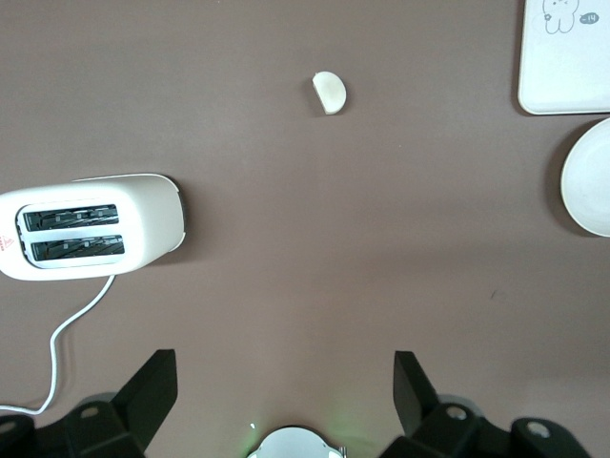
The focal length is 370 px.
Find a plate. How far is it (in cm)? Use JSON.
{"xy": [585, 176], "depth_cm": 61.2}
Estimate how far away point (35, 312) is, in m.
0.675
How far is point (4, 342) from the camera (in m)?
0.688
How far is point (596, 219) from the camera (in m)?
0.615
